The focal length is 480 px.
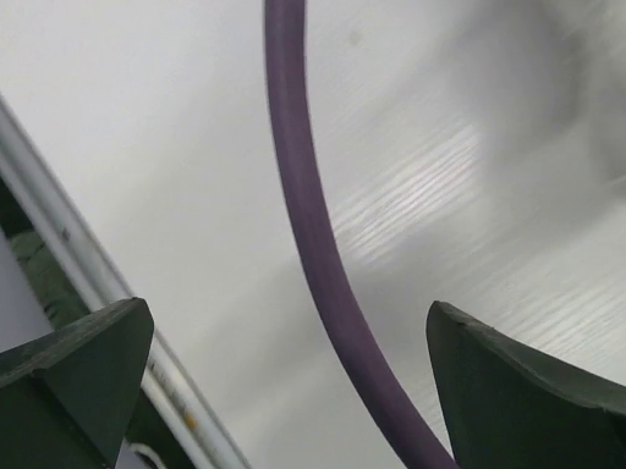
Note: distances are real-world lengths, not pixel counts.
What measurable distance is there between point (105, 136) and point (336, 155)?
5.87 inches

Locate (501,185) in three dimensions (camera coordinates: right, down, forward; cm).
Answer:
(9.9, -2.6, 25.1)

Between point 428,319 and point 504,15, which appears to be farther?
point 504,15

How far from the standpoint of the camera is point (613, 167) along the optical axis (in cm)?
24.1

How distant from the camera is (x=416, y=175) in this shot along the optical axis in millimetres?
260

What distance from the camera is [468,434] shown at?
0.111 m

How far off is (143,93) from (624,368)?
0.309 m

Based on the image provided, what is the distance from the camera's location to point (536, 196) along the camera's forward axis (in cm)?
24.7

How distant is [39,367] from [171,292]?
0.213 m

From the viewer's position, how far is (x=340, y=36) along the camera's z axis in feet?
0.874

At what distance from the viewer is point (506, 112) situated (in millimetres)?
250

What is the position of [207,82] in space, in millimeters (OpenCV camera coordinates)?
(-63, -90, 283)

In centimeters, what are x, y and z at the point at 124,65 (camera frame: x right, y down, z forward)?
(-11.7, -10.4, 29.2)

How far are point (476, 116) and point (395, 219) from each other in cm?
6.8

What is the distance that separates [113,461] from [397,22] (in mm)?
245

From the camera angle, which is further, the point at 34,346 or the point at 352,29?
the point at 352,29

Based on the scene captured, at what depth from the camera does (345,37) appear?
0.266 meters

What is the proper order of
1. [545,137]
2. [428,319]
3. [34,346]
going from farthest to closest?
[545,137] > [428,319] > [34,346]

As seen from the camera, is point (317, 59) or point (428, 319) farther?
point (317, 59)

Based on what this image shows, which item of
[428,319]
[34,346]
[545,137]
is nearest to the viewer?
[34,346]

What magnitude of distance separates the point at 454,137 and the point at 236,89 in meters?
0.127

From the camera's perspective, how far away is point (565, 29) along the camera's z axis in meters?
0.245

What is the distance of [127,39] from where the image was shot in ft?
0.953
